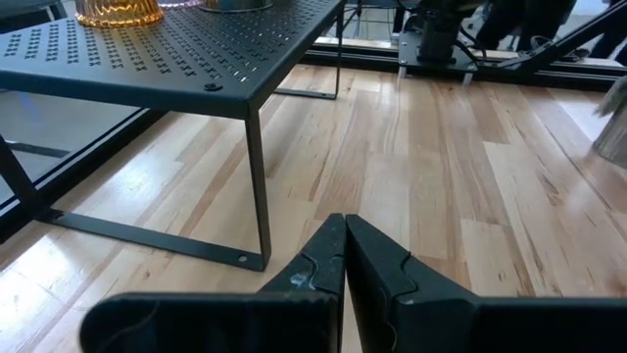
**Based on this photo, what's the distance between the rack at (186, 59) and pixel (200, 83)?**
about 1.7 in

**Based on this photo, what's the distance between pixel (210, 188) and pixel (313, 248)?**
about 10.3 in

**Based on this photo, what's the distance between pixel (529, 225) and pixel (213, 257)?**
about 10.9 in

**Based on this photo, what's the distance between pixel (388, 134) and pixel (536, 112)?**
about 9.5 in

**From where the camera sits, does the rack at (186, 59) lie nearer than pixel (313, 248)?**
no

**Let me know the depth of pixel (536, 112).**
about 18.2 in

